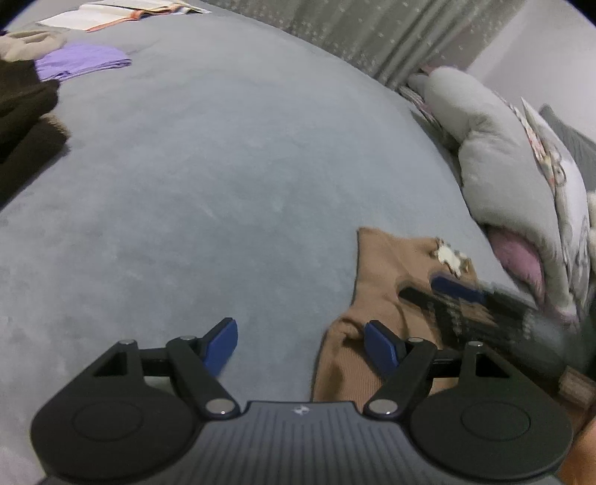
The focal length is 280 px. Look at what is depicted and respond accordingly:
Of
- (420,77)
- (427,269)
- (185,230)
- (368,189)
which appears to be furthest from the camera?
(420,77)

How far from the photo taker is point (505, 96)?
56.56 inches

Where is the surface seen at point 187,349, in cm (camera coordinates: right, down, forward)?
(-3.9, 3.1, 8.8)

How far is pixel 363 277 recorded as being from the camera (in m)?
0.248

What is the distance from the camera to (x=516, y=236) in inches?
19.72

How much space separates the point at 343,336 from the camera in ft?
0.623

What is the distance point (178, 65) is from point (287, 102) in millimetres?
202

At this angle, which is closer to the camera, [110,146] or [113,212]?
[113,212]

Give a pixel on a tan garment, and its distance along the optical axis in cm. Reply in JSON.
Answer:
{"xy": [387, 269], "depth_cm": 26.1}

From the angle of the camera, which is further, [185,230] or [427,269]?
[427,269]

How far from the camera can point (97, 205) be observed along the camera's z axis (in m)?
0.165

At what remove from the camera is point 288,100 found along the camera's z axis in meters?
0.424

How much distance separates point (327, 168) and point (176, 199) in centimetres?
20.7

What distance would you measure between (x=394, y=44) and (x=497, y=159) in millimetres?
1763

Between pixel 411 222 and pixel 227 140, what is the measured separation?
0.895 ft

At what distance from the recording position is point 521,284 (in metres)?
0.528

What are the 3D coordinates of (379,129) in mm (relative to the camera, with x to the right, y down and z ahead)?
(181, -303, 573)

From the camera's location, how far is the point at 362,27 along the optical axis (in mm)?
1499
